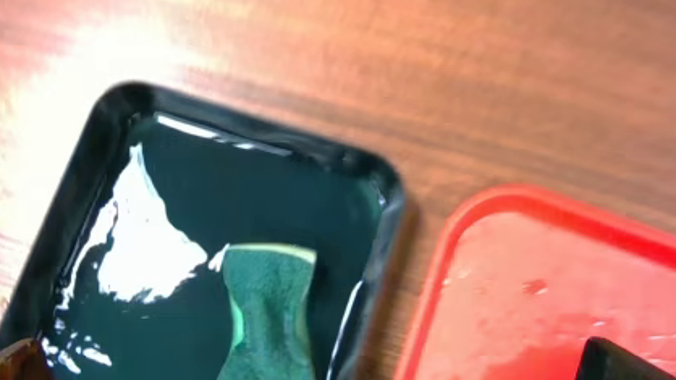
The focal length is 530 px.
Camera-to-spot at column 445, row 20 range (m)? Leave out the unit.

0.361

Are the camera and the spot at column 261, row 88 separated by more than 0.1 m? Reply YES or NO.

YES.

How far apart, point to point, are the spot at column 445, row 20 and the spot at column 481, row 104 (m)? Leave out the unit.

0.064

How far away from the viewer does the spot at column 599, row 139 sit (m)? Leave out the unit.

0.348

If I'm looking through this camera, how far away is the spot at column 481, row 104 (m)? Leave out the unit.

0.350

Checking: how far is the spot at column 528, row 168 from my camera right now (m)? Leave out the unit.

0.342

